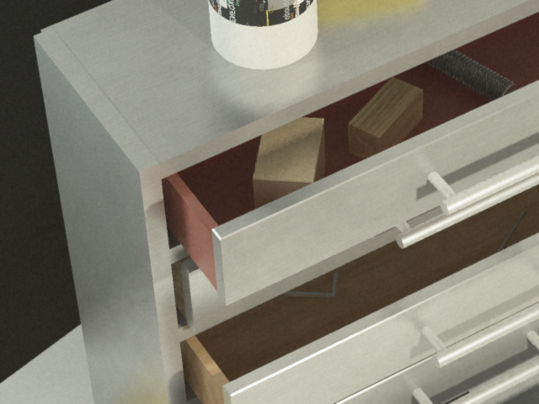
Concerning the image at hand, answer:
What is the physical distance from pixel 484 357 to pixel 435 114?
23.5cm

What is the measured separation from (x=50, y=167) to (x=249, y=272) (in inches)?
21.79

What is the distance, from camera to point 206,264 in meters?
1.468

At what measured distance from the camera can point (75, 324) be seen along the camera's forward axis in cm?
212.5

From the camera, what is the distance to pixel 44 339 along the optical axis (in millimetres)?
2099

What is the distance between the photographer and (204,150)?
145.2 cm

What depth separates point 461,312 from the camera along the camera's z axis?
5.347 ft

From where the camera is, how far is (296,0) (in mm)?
1462

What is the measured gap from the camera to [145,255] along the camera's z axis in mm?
1502

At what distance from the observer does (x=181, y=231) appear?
149.0 centimetres

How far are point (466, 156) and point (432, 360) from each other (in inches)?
9.29

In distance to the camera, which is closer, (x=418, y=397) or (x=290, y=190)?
(x=290, y=190)

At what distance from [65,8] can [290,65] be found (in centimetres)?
41.9

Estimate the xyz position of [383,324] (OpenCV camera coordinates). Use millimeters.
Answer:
(85, 91, 1585)

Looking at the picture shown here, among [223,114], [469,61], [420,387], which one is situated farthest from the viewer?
[420,387]

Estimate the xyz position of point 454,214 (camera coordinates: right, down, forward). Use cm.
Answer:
(13.6, 0.9, 157.4)

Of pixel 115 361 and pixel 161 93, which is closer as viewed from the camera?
pixel 161 93
